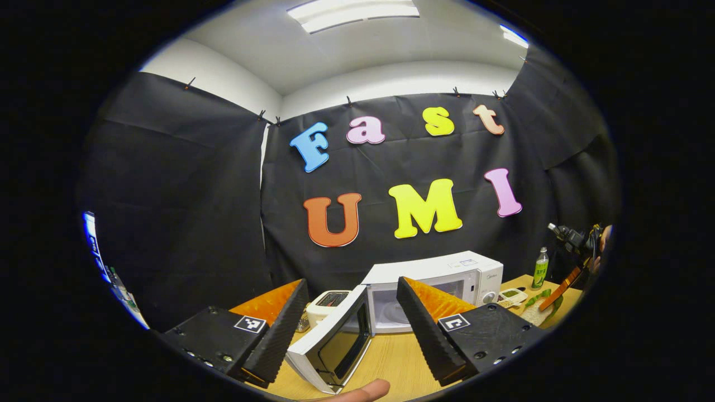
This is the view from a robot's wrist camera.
**What distance is the spot at pixel [386, 140] from the camera at? Tell me briefly.**
Estimated at 93.8 cm.

**The spot at pixel [386, 140] and the spot at pixel [468, 261]: distance? Tell me briefly.**
80.1 cm

**which is deeper the spot at pixel [430, 329] or the spot at pixel [261, 304]
Tell me briefly.**
The spot at pixel [261, 304] is more distant.

**How much is the distance from the spot at pixel [261, 304] to the spot at pixel [336, 310]? Tell me briefly.**
roughly 24.2 cm

**Of the spot at pixel [336, 310] and the spot at pixel [468, 261], is the latter farther from the camera?**
Yes.

**What is the depth value of the spot at pixel [337, 75]? Tell me briefly.**
166.0 cm or so.

**Range to the spot at pixel [430, 232]? Tell me briefly.**
The depth is 77.7 cm.

